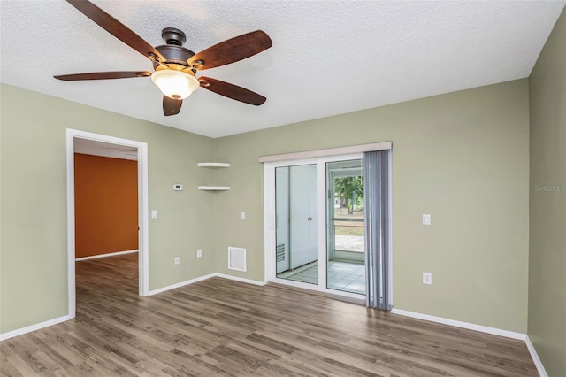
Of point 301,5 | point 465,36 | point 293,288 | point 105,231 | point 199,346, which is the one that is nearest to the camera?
point 301,5

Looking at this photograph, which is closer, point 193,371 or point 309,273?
point 193,371

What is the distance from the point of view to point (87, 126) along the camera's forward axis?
3.43m

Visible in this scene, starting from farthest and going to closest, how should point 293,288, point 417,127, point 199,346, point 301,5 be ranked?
point 293,288 > point 417,127 > point 199,346 > point 301,5

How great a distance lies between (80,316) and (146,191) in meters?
1.66

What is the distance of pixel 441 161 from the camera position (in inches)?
123

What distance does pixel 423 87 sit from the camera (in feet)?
9.67

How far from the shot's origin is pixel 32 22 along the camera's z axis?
184 centimetres

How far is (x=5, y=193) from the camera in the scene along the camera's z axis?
2791mm

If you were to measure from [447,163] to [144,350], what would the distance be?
3.52m

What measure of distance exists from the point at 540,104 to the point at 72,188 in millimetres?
4642

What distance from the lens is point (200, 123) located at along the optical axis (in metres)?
4.20

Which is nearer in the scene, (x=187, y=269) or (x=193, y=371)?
(x=193, y=371)

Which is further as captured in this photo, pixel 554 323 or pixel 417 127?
pixel 417 127

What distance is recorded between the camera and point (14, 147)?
9.37ft

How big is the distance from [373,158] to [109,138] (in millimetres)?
3332

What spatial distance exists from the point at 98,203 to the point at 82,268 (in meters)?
1.71

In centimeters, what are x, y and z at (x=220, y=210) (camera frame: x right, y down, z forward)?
(-109, 38, 505)

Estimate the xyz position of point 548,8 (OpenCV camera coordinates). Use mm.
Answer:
(1603, -1086, 1733)

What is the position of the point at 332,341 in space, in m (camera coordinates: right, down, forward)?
(0.46, 1.44, 2.72)

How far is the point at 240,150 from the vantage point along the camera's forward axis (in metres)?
4.83

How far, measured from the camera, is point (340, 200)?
4.00 metres

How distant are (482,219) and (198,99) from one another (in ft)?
10.7
